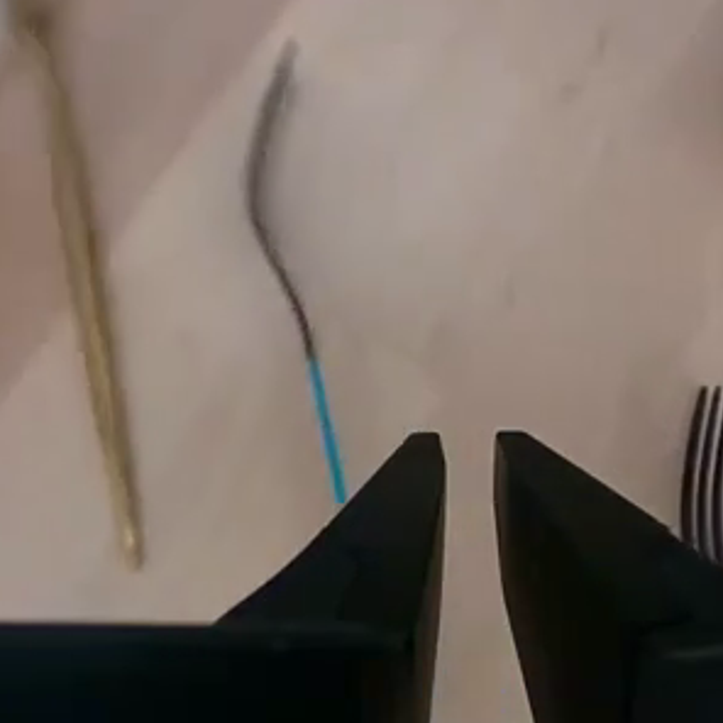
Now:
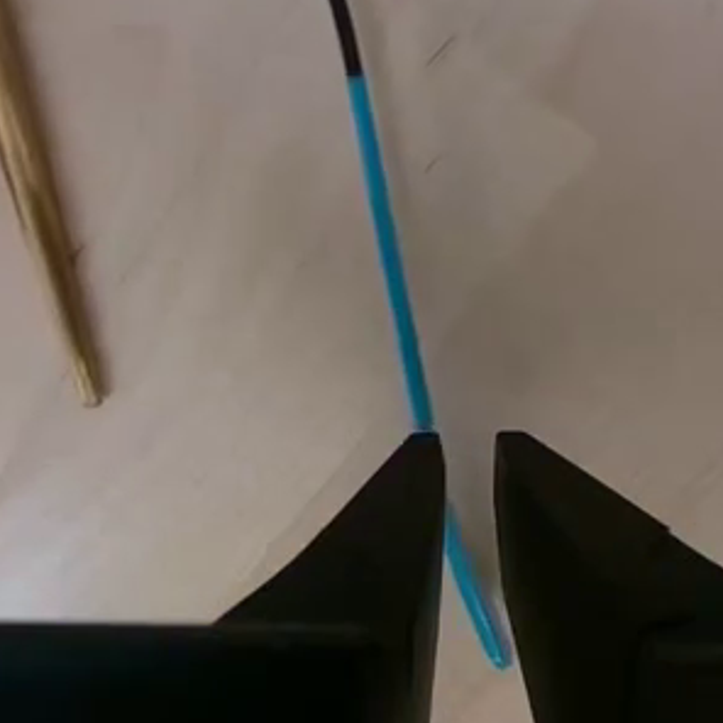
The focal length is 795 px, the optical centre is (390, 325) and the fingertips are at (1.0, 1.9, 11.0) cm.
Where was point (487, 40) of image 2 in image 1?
[386, 338]
